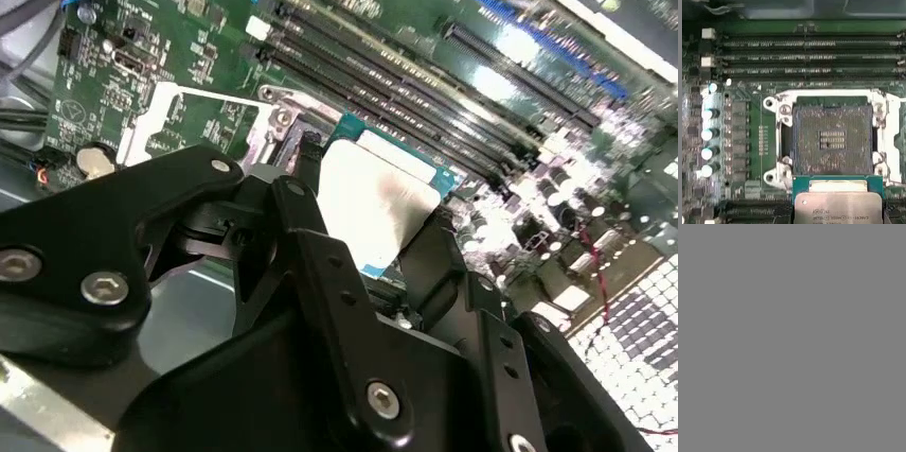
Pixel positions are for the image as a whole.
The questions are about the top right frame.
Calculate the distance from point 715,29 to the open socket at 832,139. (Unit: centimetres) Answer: Estimated: 12.2 cm.
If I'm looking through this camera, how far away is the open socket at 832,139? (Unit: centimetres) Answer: About 22.9 cm.
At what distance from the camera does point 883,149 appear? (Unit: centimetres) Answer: Point 883,149 sits about 22.4 cm away.
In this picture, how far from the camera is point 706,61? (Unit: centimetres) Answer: Approximately 21.9 cm.
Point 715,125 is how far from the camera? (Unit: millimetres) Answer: The depth is 237 mm.
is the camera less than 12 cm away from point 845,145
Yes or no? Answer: no
